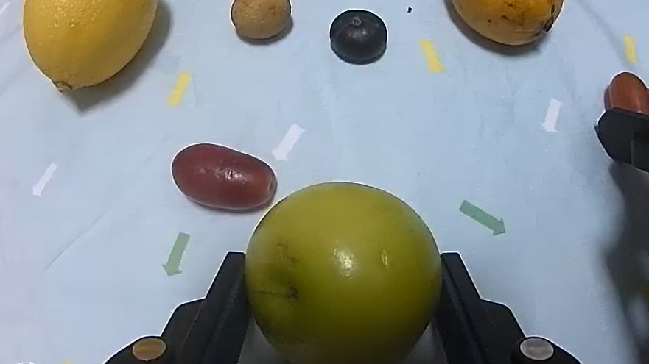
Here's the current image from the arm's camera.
Between the lemon at column 89, row 9 and the small brown longan at column 261, row 9, the tinier object in reality is the small brown longan.
Vertical direction in the photo, the green apple at column 343, row 273 to the lemon at column 89, row 9: up.
Toward the small brown longan at column 261, row 9, the light blue cloth at column 420, row 119 must move in the image in this vertical direction: up.
